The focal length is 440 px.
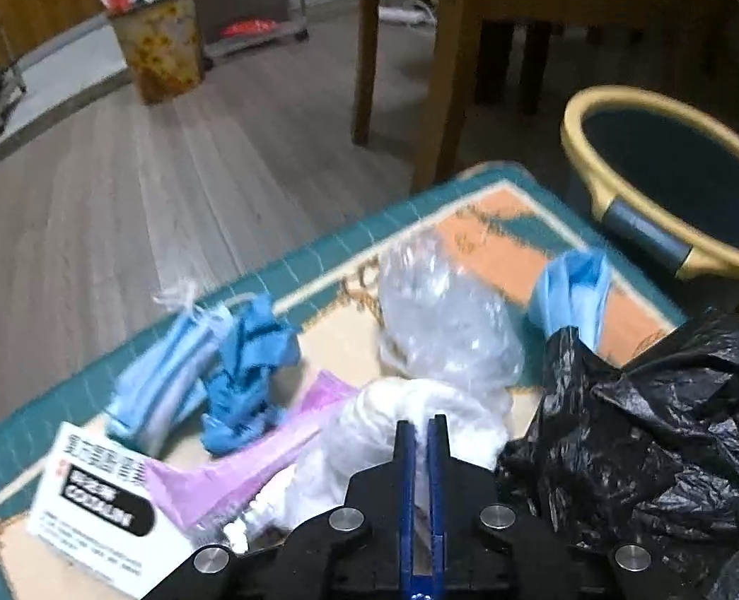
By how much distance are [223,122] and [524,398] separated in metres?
0.895

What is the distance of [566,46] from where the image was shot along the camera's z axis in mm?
1118

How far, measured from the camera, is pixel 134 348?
0.790 feet

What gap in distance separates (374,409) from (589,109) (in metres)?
0.365

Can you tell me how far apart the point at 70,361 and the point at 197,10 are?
1048mm

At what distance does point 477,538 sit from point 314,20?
157.6 centimetres

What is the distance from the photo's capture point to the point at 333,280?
0.871 ft

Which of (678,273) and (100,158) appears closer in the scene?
(678,273)

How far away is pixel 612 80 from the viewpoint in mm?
974

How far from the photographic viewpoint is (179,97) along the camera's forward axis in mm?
996

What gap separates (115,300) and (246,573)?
2.089 ft

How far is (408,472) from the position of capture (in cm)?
9.3

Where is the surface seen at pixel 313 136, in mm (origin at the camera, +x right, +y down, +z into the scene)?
(-113, -314, 795)

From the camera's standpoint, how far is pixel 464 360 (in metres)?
0.186

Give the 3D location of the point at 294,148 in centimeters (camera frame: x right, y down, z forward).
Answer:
(-14.5, -28.4, 77.4)

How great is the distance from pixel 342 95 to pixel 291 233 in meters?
0.451

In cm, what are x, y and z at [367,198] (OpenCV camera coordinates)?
(-0.5, -15.8, 66.9)

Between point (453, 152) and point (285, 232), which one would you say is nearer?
point (453, 152)

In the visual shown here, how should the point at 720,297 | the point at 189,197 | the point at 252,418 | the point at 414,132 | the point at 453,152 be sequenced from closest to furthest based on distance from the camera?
the point at 252,418 → the point at 720,297 → the point at 453,152 → the point at 189,197 → the point at 414,132

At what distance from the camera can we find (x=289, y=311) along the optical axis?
25.4 cm

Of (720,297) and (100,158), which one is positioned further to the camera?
(100,158)

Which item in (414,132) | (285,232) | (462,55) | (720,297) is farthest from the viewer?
(414,132)

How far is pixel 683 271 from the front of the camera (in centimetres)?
23.4
